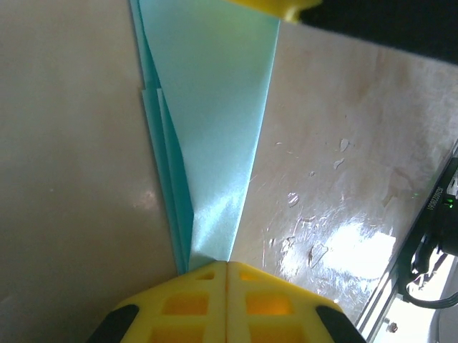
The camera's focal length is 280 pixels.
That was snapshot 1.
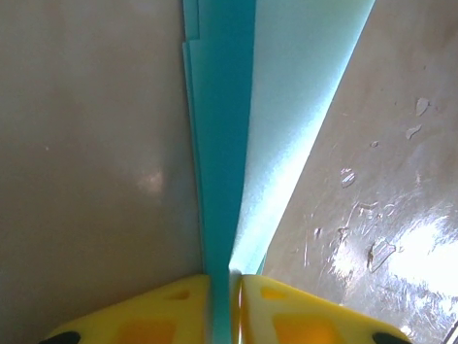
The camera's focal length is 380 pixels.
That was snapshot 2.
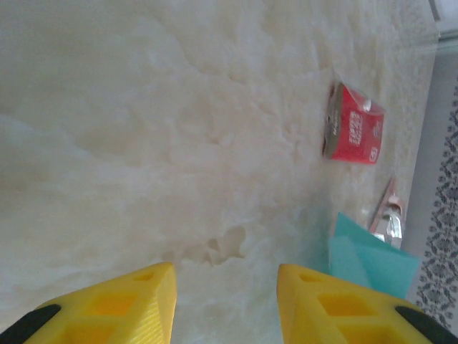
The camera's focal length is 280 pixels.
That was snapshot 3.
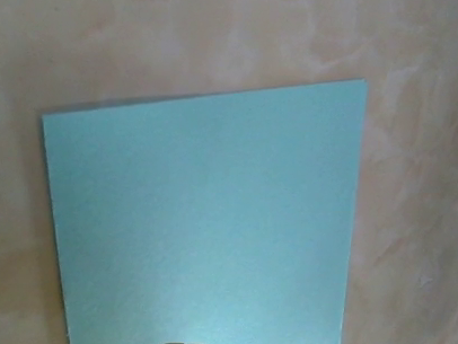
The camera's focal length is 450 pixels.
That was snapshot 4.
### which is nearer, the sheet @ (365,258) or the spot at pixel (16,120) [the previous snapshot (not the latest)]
spot at pixel (16,120)

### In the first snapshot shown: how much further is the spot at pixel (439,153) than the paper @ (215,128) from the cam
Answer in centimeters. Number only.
22.1

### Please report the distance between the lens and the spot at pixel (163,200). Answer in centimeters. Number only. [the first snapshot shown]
7.6

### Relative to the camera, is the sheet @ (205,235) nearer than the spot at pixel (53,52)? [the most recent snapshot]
No

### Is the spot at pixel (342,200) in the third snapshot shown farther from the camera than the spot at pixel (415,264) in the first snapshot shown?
Yes

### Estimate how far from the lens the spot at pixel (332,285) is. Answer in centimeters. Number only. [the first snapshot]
16.6

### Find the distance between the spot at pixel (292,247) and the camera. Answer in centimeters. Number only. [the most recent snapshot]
12.7

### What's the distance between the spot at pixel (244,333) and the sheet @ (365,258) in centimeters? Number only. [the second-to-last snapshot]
12.6

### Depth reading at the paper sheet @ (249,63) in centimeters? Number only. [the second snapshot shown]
8.1

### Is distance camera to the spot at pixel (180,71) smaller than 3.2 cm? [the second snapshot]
No

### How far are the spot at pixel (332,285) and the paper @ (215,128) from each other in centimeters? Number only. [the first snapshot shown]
13.4

